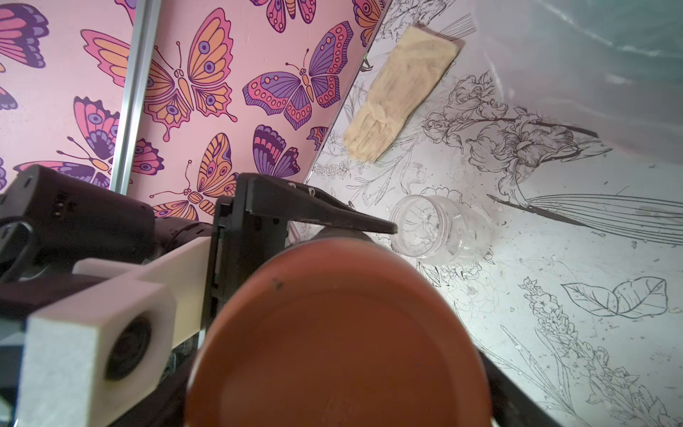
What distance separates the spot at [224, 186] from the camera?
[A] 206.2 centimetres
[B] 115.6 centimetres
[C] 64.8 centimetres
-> [C] 64.8 centimetres
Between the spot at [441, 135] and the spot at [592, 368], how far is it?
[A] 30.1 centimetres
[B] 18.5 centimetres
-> [A] 30.1 centimetres
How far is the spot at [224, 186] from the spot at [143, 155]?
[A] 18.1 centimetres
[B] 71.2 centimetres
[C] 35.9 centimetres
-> [A] 18.1 centimetres
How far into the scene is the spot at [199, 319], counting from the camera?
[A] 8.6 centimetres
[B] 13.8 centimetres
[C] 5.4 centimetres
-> [B] 13.8 centimetres
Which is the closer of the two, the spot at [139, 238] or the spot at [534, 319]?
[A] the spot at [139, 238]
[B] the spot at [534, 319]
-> [A] the spot at [139, 238]
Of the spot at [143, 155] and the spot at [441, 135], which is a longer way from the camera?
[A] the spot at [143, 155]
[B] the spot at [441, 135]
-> [A] the spot at [143, 155]
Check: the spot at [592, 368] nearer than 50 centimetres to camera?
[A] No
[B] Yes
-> [B] Yes
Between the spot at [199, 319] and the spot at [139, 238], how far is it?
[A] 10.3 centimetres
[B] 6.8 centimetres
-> [B] 6.8 centimetres
